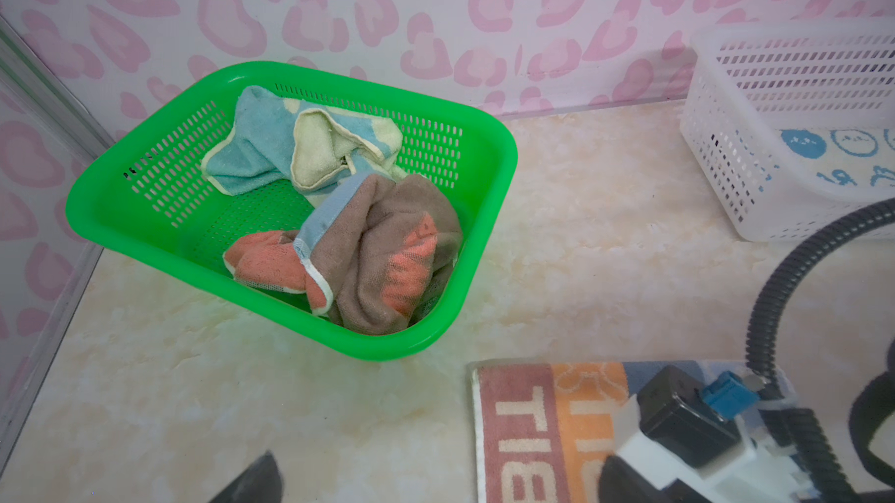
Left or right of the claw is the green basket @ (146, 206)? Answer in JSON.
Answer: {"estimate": "left"}
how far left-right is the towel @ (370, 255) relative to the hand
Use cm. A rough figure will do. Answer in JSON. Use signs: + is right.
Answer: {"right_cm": -5}
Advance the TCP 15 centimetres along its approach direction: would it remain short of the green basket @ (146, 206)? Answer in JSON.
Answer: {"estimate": true}
